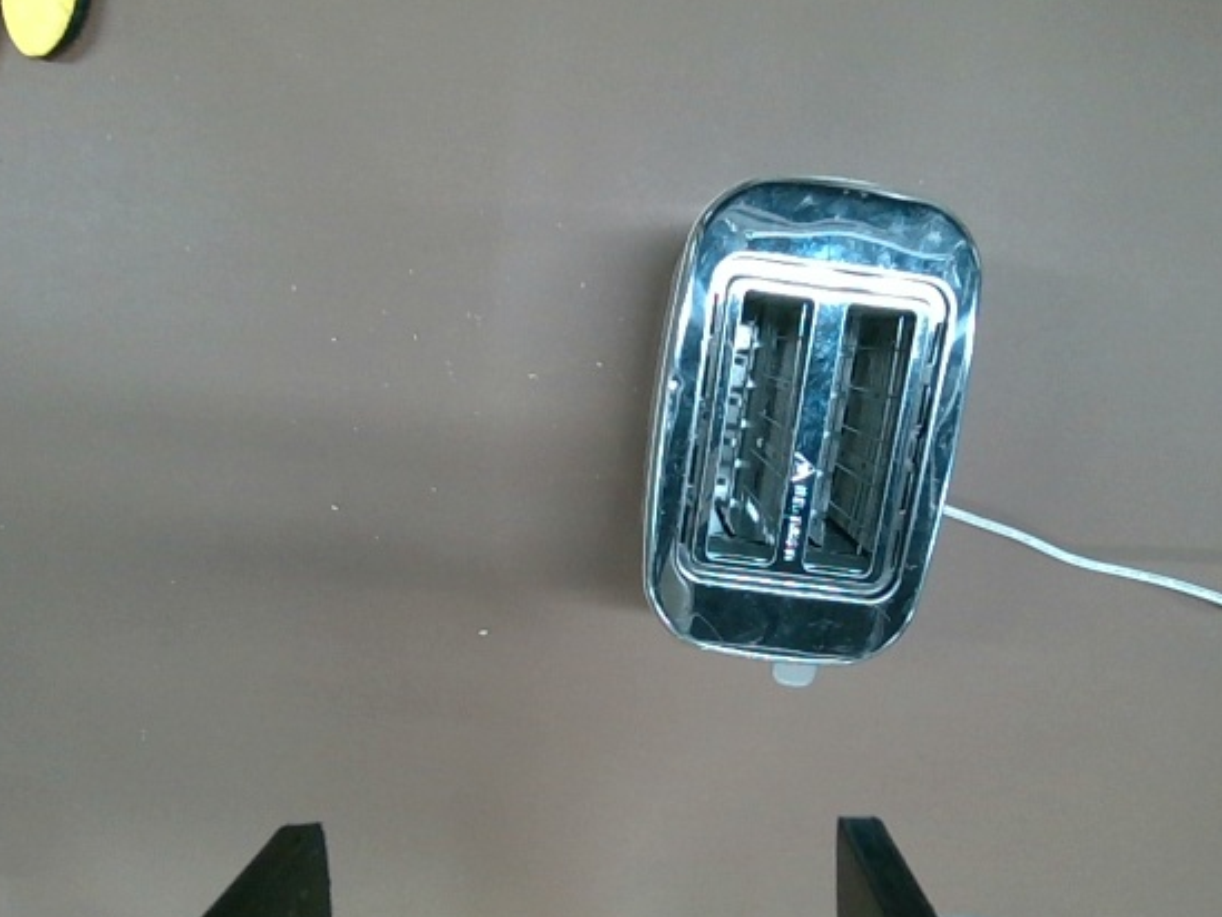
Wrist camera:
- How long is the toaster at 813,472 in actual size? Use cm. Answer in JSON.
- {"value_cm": 24.4}
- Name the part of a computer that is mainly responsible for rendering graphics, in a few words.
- The graphics processing unit (GPU)
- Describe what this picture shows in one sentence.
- A shiny metal two-slot toaster with a pale cord sits on a brownish-grey surface scattered with crumbs, with part of a yellow and black object in the top left corner and two dark gripper fingers at the bottom edge.
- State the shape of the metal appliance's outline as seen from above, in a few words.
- A rounded rectangle
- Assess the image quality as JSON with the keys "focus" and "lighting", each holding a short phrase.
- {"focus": "slightly soft", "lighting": "uneven, with soft shadows and bright reflections on metal"}
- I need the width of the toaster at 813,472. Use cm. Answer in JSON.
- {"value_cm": 15.6}
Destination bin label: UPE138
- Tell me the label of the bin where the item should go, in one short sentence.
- The item should go in the bin labelled UPE138.
